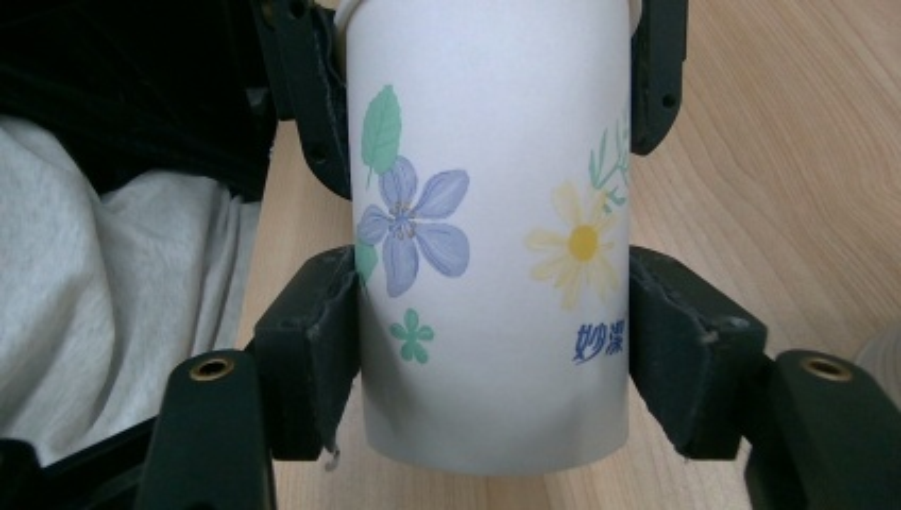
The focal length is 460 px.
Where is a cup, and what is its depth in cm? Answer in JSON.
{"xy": [489, 213], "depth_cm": 6.9}
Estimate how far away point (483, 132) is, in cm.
6.7
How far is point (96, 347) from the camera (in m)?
0.192
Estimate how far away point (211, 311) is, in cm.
23.6
